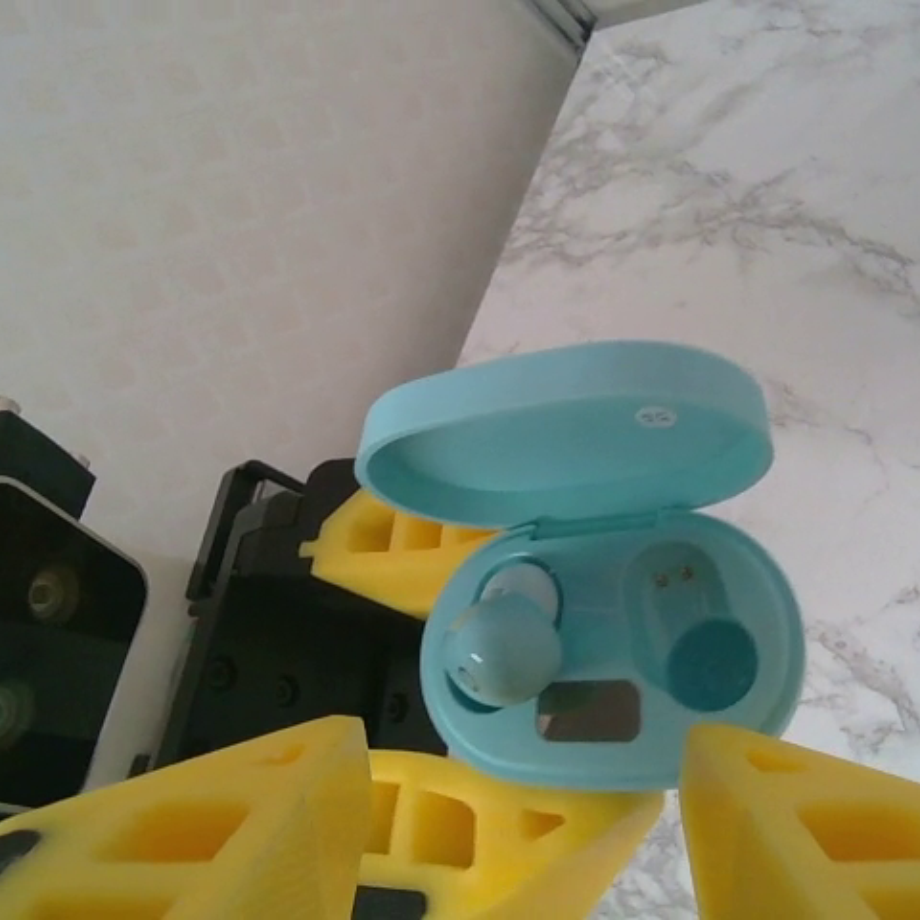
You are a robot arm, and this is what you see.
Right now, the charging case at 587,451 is 5 cm from the gripper tips.
